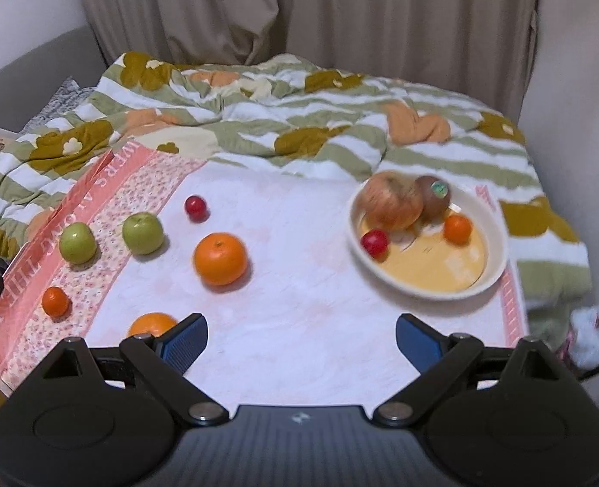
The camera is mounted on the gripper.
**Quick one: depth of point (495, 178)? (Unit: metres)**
It's 0.734 metres away.

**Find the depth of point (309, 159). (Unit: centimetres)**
Roughly 74.9 centimetres.

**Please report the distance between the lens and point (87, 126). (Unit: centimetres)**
Roughly 89.9 centimetres.

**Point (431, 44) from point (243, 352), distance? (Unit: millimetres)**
Around 1421 millimetres, point to point.

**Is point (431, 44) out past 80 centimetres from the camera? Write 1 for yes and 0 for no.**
1

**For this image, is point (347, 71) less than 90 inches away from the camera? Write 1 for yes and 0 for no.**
1

